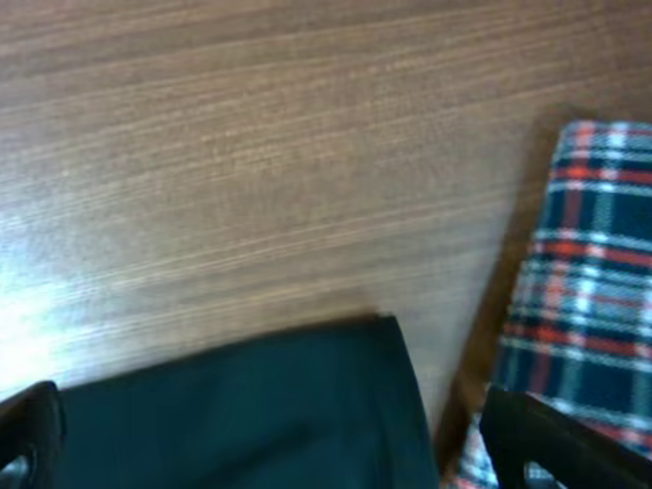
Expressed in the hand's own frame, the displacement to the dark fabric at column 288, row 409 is 0.3 cm right, 9.2 cm down and 9.0 cm forward.
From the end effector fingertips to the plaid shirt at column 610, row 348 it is 16.5 cm.
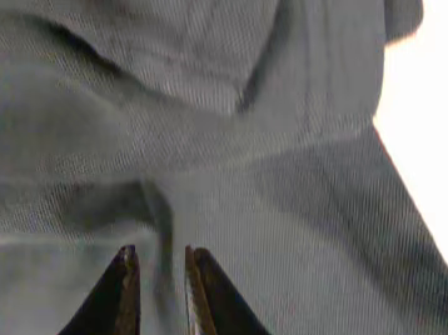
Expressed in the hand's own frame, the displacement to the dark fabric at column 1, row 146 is 6.0 cm left, 0.2 cm up and 5.3 cm forward.
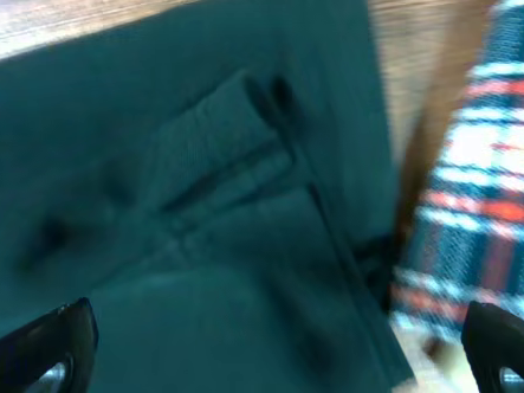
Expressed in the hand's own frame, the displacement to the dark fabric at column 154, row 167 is 5.3 cm left, 1.2 cm up and 6.7 cm forward.
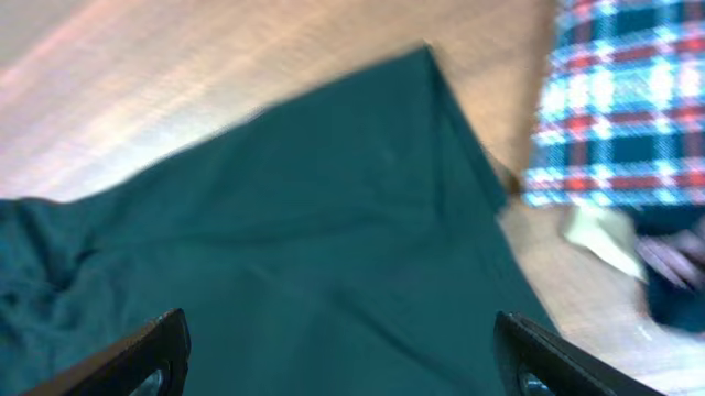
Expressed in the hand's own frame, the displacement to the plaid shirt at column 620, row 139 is 14.9 cm right, 1.9 cm up and 12.0 cm forward.
